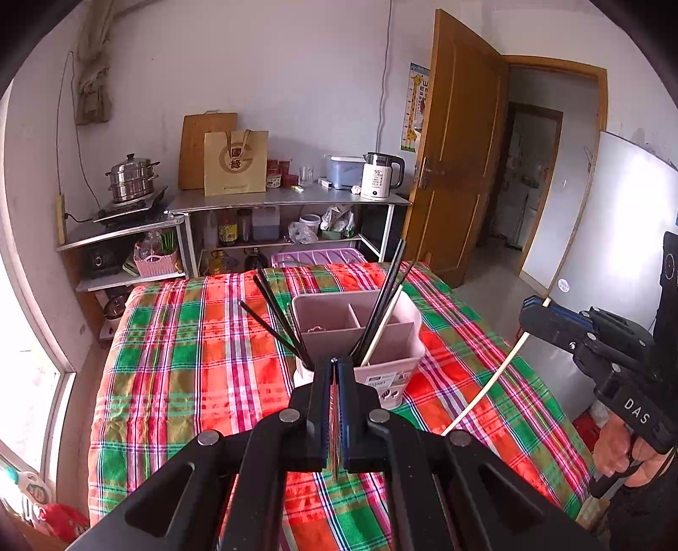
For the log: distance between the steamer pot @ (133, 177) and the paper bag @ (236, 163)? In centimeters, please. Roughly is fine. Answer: 52 centimeters
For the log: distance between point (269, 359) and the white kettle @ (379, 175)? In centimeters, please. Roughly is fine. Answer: 109 centimeters
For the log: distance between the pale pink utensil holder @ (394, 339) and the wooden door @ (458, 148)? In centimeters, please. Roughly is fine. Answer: 146 centimeters
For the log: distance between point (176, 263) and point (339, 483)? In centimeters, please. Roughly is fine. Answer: 114 centimeters
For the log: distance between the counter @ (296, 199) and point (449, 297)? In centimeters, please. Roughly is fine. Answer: 83 centimeters
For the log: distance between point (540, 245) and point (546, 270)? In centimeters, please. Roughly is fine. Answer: 28 centimeters
